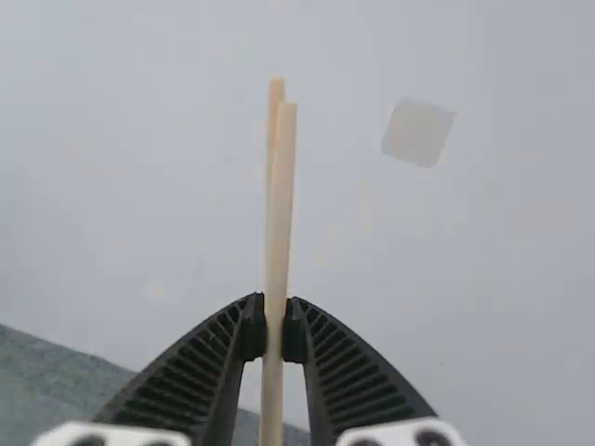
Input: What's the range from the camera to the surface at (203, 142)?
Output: Roughly 0.461 m.
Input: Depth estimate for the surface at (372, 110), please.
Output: Roughly 0.420 m.
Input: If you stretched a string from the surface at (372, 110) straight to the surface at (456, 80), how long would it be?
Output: Roughly 0.083 m.
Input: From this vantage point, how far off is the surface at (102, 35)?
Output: Roughly 0.458 m.
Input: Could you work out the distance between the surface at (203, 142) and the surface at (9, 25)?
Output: Roughly 0.266 m.
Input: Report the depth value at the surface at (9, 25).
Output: Roughly 0.475 m.
